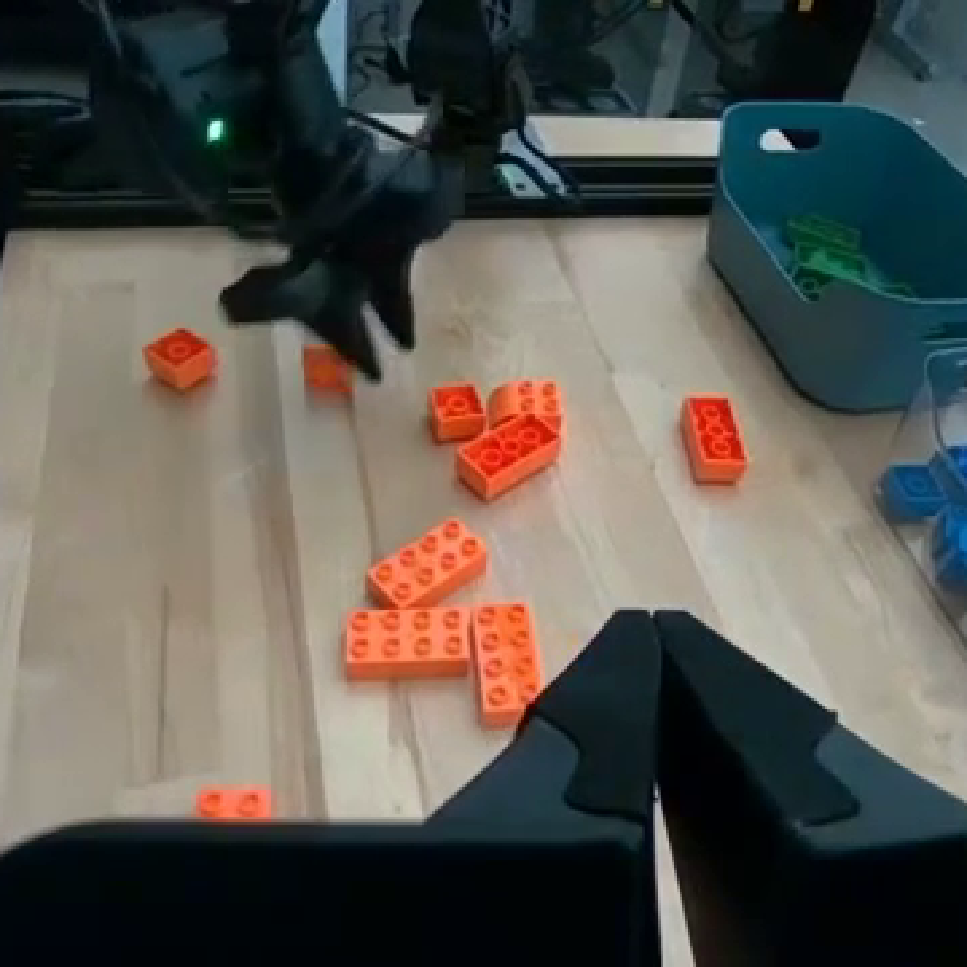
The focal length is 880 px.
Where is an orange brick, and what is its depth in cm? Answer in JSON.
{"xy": [439, 562], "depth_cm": 49.2}
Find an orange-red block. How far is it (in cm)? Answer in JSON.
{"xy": [707, 415], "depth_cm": 60.6}
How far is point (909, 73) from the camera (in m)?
3.39
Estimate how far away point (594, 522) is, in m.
0.55
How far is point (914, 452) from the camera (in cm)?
59.6
